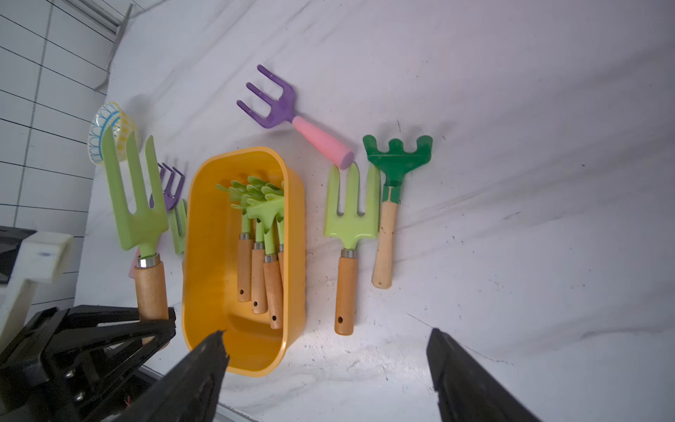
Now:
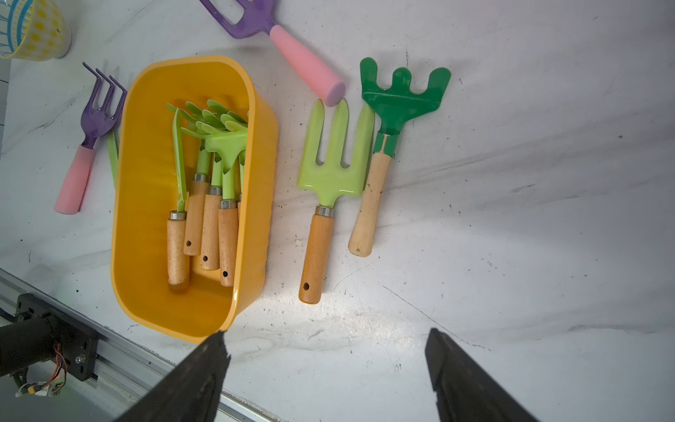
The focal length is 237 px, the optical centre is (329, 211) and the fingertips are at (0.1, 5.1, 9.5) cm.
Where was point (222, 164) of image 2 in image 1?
[263, 225]
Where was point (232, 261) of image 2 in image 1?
[279, 306]
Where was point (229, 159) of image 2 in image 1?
[268, 221]
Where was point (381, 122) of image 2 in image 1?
[386, 177]
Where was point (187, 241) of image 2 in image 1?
[240, 290]
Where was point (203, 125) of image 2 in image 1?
[247, 198]
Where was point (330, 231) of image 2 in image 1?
[355, 269]
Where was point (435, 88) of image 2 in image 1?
[424, 146]
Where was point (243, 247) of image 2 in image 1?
[288, 291]
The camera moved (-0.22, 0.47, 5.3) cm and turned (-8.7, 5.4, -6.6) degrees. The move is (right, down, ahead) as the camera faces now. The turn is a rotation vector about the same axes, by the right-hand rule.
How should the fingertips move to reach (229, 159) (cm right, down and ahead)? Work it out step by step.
Match in image 1: (268, 221)
Lens distortion: small, but non-square pixels can throw off triangulation
Estimated depth ≈ 25.7 cm
Right of the camera ≈ -10.9 cm
Down from the camera ≈ -5.3 cm
From the fingertips = (right, down, depth) − fingertips = (-10.9, -5.3, 25.7) − (0.1, 5.1, 9.5) = (-11.0, -10.4, 16.2) cm
Would closing now pinch that exact spot? no
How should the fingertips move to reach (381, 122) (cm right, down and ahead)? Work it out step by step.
Match in image 1: (386, 177)
Lens distortion: small, but non-square pixels can throw off triangulation
Estimated depth ≈ 22.1 cm
Right of the camera ≈ 4.8 cm
Down from the camera ≈ -7.7 cm
From the fingertips = (right, down, depth) − fingertips = (4.8, -7.7, 22.1) − (0.1, 5.1, 9.5) = (4.7, -12.8, 12.6) cm
Would closing now pinch that exact spot? no
